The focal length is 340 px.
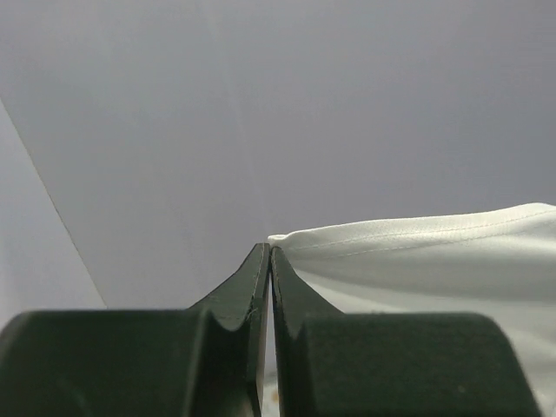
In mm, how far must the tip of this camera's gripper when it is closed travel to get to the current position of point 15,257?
543

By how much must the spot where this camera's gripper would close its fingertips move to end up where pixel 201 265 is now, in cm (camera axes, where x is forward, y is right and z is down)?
(58.8, -15.0, 9.8)

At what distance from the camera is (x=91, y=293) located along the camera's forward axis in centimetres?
68.5

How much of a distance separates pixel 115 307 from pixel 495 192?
0.881 metres

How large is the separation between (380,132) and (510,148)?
29.9 centimetres

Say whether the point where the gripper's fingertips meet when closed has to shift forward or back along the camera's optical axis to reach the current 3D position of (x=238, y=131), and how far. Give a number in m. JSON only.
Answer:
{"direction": "forward", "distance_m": 0.513}

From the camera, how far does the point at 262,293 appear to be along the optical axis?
9.2cm

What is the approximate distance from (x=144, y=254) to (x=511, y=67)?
0.832 meters

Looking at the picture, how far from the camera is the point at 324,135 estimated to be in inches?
26.83

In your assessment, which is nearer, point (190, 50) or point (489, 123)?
point (190, 50)

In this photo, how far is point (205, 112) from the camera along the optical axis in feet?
2.118

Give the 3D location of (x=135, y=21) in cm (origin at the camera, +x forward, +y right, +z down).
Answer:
(58.5, -23.5, -33.1)

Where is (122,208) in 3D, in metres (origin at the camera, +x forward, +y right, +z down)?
(0.677, -0.297, -0.007)

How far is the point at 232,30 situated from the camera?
60.6 centimetres

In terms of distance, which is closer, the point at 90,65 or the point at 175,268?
the point at 90,65

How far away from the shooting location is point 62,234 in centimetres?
66.1

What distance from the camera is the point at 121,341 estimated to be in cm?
3.2

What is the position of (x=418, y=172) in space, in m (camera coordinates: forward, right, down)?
(0.727, 0.315, -0.084)

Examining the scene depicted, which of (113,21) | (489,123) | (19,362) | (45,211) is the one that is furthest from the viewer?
(489,123)

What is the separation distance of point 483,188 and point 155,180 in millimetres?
710

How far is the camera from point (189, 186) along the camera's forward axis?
2.255 ft

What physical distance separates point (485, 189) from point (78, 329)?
882 millimetres

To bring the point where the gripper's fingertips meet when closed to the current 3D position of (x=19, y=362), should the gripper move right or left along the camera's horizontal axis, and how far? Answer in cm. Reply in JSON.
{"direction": "left", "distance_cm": 2.2}

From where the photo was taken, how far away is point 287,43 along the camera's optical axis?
62.1 centimetres

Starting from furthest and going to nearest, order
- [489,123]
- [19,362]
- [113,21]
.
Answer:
[489,123] → [113,21] → [19,362]

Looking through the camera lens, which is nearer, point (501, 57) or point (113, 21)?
point (113, 21)

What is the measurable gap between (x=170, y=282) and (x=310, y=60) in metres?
0.535
